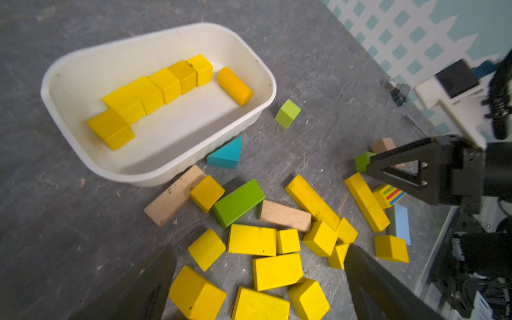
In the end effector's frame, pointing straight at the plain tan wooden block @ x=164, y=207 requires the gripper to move down.
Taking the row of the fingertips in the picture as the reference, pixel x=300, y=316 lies below it.
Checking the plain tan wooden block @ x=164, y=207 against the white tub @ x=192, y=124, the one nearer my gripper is the plain tan wooden block.
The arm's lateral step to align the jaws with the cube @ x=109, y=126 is 17.0cm left.
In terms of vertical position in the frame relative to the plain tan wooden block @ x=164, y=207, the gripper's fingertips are further down.
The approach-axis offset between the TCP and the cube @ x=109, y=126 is 13.4cm.
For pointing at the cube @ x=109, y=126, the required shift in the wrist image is up.
